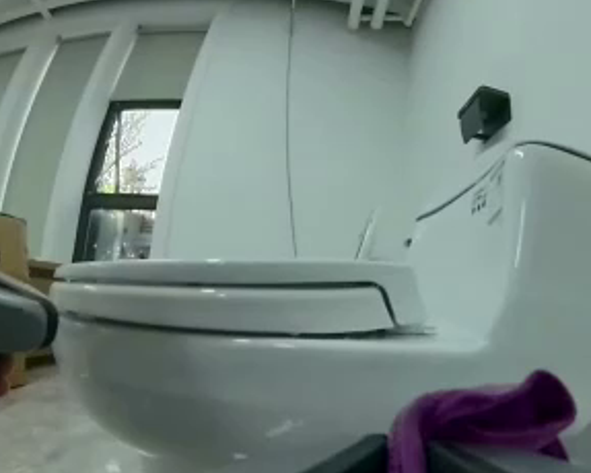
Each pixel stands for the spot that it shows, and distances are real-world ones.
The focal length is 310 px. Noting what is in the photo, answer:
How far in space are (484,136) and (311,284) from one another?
3.060 feet

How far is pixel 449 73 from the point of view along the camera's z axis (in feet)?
4.308

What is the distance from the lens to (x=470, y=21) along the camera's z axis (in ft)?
3.637

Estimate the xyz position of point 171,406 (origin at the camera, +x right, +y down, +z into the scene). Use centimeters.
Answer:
(-10.7, 13.1, 23.6)

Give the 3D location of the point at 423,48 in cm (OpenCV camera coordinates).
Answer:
(75.3, -128.7, 182.2)

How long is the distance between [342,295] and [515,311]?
0.149m

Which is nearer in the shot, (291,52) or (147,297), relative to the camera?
(147,297)

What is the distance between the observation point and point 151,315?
0.818ft

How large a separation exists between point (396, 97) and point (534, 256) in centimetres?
216.4

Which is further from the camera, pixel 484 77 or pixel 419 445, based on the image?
pixel 484 77

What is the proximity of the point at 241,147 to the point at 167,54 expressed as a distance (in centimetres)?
125.4

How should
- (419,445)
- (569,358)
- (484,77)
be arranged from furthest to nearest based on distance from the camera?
(484,77), (569,358), (419,445)

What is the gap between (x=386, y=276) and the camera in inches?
10.54

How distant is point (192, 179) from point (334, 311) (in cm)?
197.6

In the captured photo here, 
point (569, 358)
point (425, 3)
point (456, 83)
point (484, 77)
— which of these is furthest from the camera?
point (425, 3)

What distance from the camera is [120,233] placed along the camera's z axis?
233.2cm

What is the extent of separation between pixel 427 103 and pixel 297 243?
1113mm

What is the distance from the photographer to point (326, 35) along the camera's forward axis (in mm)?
2250

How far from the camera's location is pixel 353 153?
2000 millimetres

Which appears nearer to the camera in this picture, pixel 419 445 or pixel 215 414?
pixel 419 445

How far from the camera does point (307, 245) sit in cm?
189.7

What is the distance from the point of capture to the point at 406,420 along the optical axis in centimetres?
8.8

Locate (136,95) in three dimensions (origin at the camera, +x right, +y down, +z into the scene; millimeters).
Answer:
(-1285, -1100, 2447)
